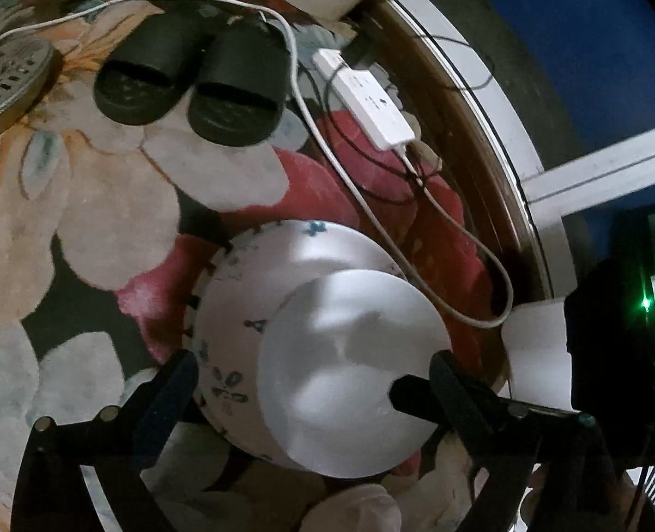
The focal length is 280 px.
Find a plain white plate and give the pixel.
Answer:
[345, 380]

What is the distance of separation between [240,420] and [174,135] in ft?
0.798

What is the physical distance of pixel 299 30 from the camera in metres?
0.349

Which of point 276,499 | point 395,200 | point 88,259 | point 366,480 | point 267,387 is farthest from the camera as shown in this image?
point 395,200

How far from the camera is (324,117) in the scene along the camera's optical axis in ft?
1.068

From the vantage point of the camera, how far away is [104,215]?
170 millimetres

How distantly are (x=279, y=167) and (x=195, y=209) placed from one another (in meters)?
0.097

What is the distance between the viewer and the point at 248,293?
0.195 meters

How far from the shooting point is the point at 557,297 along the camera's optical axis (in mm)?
423

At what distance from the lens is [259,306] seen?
7.87 inches

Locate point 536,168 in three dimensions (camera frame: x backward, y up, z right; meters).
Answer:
(-0.386, 0.175, 0.375)

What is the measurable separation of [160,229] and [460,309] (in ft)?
1.327

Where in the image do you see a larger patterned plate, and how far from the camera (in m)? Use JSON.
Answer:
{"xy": [271, 279], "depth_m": 0.207}

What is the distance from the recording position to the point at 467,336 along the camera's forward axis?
1.272 ft

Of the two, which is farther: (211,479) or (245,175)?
(245,175)

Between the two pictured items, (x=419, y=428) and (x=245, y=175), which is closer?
(x=419, y=428)

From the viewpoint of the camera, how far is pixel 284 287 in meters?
0.214

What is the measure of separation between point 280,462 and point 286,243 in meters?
0.152

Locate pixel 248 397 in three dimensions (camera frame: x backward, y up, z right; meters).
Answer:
(-0.177, -0.091, -0.054)

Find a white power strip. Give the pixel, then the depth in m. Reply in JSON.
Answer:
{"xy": [371, 102], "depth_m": 0.348}
